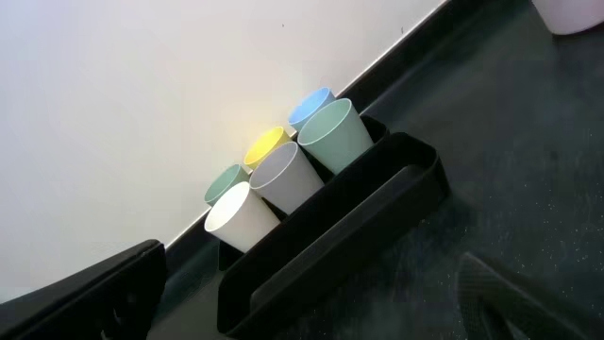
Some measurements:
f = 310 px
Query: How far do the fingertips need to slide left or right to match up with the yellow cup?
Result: left: 55mm
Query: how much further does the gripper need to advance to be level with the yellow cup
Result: 381mm
